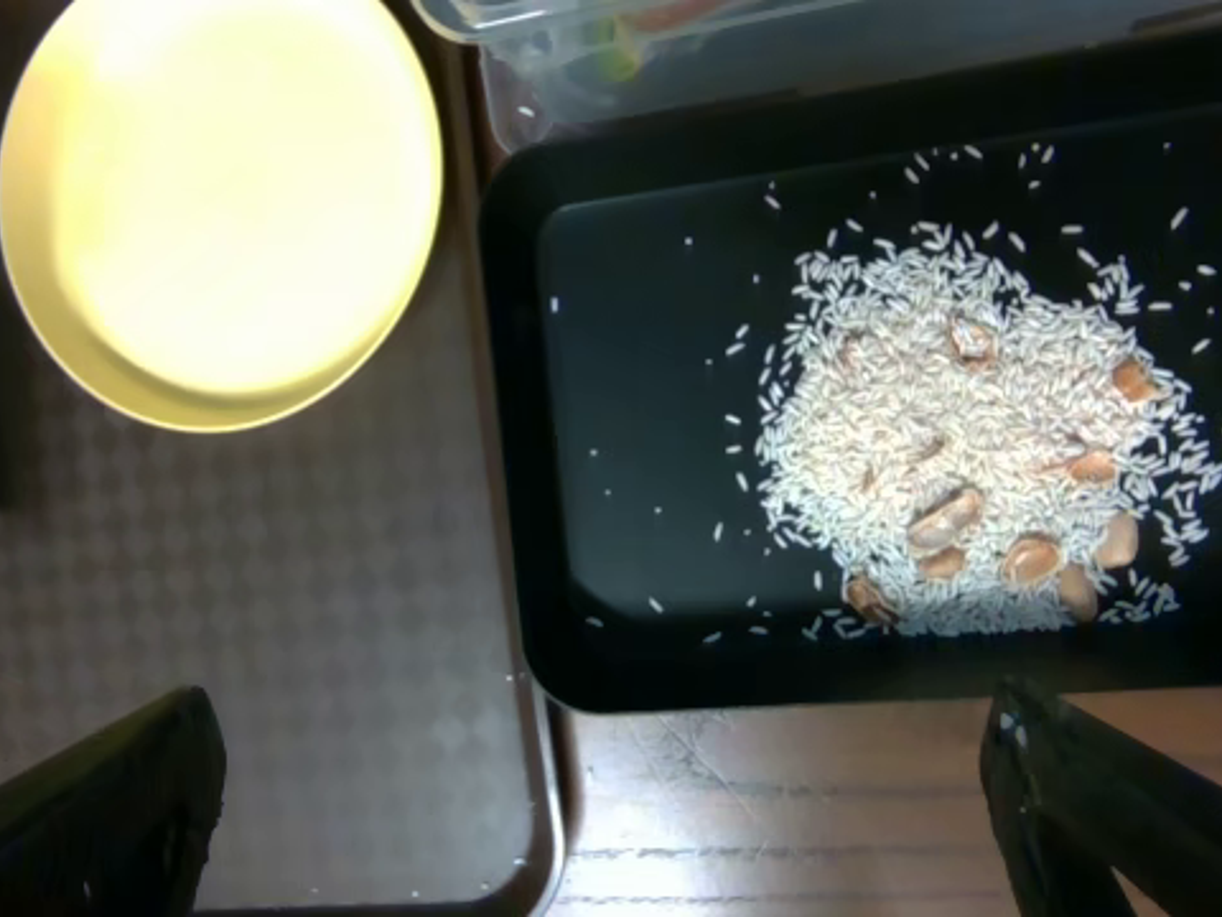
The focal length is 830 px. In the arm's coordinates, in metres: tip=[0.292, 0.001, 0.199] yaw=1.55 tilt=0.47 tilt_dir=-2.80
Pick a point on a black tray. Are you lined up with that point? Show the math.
Black tray: pixel (602, 202)
Going straight down, the gripper lands at: (688, 555)
Offset right in the image: about -0.033 m
Offset up in the image: about 0.127 m
Image right, in the arm's axes = (cos(yaw), sin(yaw)) = (cos(1.55), sin(1.55)) = (0.021, 1.000)
Image up, in the arm's axes = (-sin(yaw), cos(yaw)) = (-1.000, 0.021)
Move = offset right * image right + offset up * image up = -0.033 * (0.021, 1.000) + 0.127 * (-1.000, 0.021) = (-0.128, -0.030) m
New position = tip + move = (0.292, 0.001) + (-0.128, -0.030) = (0.164, -0.029) m
Distance to move = sqrt((-0.128)^2 + (-0.030)^2) = 0.131 m
Lined up (within 0.02 m)? 0.131 >= 0.02, so no
